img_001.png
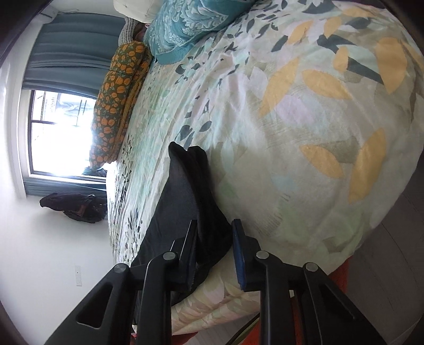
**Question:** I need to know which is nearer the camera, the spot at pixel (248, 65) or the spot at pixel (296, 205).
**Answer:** the spot at pixel (296, 205)

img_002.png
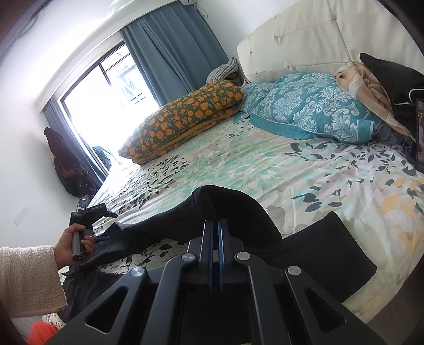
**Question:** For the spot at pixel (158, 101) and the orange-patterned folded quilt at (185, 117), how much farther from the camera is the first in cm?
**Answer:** 109.2 centimeters

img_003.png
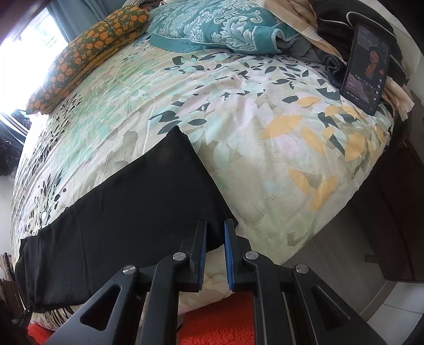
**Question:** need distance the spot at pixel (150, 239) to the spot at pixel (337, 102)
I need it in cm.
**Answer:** 28.8 centimeters

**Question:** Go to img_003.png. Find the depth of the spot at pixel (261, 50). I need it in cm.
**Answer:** 22.9 centimeters

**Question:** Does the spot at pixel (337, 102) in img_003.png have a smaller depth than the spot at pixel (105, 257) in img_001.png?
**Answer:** yes

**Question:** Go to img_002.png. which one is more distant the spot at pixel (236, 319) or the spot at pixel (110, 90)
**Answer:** the spot at pixel (110, 90)

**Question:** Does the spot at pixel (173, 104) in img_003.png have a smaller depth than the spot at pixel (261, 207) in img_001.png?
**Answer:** no

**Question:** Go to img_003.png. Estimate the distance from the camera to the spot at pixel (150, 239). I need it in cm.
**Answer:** 14.1 centimeters

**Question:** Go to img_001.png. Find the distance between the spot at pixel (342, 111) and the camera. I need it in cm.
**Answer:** 6.6 centimeters

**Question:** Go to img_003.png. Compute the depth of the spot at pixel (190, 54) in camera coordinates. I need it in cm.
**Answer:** 31.2 centimeters

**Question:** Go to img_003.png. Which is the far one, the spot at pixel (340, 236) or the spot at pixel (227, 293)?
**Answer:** the spot at pixel (340, 236)

